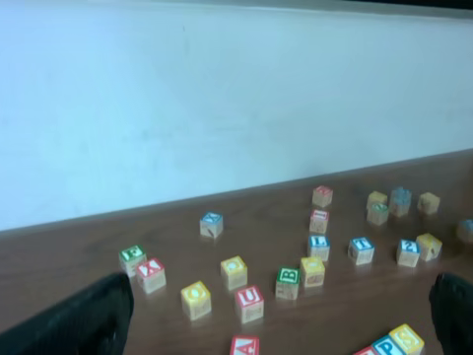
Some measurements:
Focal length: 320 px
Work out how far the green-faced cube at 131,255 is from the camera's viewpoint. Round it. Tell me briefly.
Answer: That's 0.46 metres.
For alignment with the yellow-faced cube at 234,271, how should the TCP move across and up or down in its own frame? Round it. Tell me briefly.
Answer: It's 0.06 metres left and 0.24 metres down.
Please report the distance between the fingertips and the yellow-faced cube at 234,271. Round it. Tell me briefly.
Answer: 0.37 metres, roughly.
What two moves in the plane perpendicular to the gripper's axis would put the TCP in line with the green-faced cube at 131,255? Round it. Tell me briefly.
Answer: Move 0.21 metres left and 0.23 metres down.
